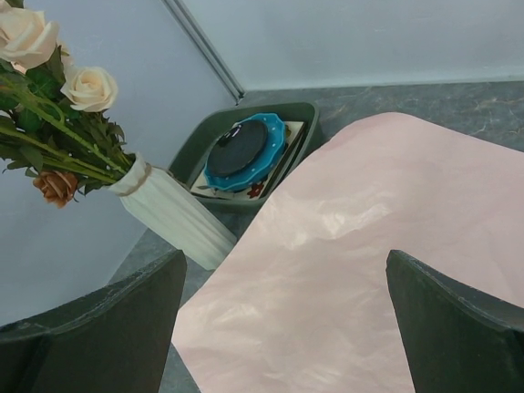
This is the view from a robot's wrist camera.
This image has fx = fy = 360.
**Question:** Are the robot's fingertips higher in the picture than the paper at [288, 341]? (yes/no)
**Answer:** Yes.

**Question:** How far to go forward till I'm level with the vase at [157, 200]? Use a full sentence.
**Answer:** The fingertips would draw level with the vase at [157, 200] after a forward move of 10.4 in.

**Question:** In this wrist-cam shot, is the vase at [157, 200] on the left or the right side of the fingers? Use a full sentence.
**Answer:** The lateral correction needed for the vase at [157, 200] is to the left.

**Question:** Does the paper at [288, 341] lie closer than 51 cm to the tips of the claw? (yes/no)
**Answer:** yes

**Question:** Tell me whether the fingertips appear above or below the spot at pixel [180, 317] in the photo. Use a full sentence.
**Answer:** In the photo, the fingertips are above the spot at pixel [180, 317].

